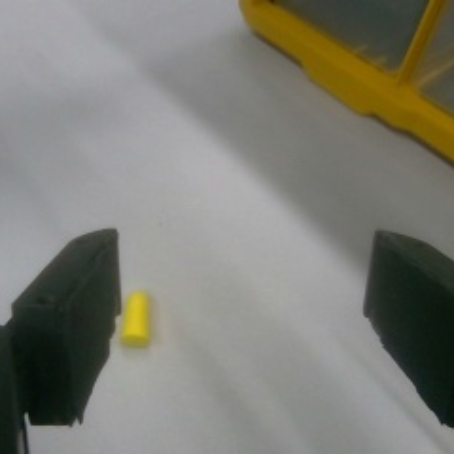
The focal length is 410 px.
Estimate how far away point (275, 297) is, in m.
0.196
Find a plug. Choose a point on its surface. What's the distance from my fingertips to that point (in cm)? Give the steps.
Where the fingertips would meet: pixel (238, 250), depth ≈ 11.2 cm
Plug: pixel (137, 316), depth ≈ 18.4 cm
Forward = object depth - fingertip depth = 18.4 - 11.2 = 7.2 cm
Right of the fingertips ≈ -3.9 cm
Down from the fingertips ≈ 3.4 cm
Total distance = √(forward² + right² + down²) = √(7.2² + (-3.9)² + 3.4²) = 8.9 cm
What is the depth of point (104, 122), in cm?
26.2
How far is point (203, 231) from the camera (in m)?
0.216
